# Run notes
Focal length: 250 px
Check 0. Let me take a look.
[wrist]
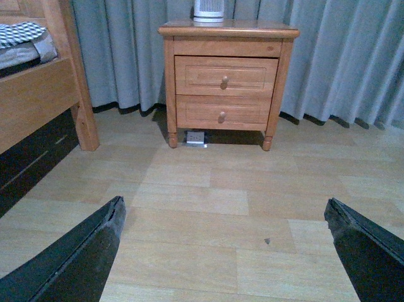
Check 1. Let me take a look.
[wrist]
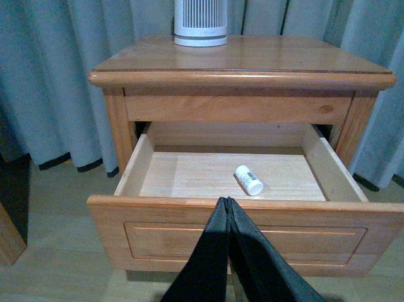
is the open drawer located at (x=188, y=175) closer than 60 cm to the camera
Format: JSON {"answer": true}
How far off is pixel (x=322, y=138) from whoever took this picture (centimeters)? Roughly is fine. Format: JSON {"answer_cm": 46}
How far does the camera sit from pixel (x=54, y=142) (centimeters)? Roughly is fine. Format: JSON {"answer_cm": 93}
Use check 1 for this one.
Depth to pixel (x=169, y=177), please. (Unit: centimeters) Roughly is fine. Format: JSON {"answer_cm": 48}
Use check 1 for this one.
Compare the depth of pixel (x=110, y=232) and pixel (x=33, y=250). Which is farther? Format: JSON {"answer": "pixel (x=33, y=250)"}
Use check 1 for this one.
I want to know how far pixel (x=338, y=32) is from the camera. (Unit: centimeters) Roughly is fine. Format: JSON {"answer_cm": 66}
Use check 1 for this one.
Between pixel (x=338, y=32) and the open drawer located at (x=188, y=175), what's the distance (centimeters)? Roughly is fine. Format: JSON {"answer_cm": 56}
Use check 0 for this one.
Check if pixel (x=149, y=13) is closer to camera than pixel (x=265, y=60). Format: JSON {"answer": false}
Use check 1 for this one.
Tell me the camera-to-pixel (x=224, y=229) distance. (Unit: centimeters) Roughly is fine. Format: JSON {"answer_cm": 8}
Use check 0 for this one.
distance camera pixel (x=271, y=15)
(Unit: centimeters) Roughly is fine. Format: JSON {"answer_cm": 106}
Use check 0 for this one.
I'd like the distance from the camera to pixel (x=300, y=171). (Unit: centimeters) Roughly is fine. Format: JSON {"answer_cm": 100}
